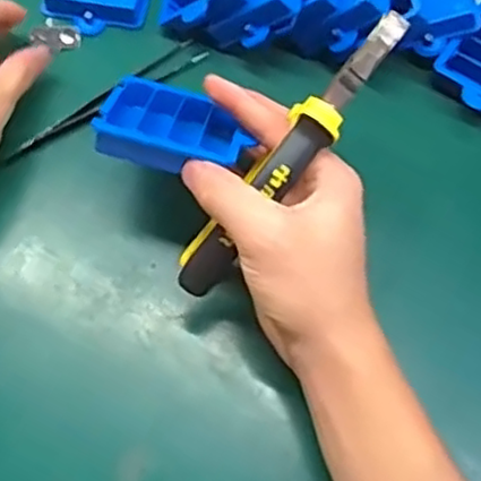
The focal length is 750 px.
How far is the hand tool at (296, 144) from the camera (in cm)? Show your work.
Edges: (401, 14), (182, 289)
Real size parallel to the image plane: about 16.4 cm
Size in the image = sqrt((401 - 182)^2 + (289 - 14)^2) = 352 px
Depth = focal length * real size / size in the image = 750 * 16.4 / 352 = 34.9 cm
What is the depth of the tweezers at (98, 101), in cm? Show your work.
Edges: (2, 163), (207, 49)
Real size parallel to the image plane: about 13.7 cm
Size in the image = sqrt((207 - 2)^2 + (163 - 49)^2) = 235 px
Depth = focal length * real size / size in the image = 750 * 13.7 / 235 = 43.7 cm
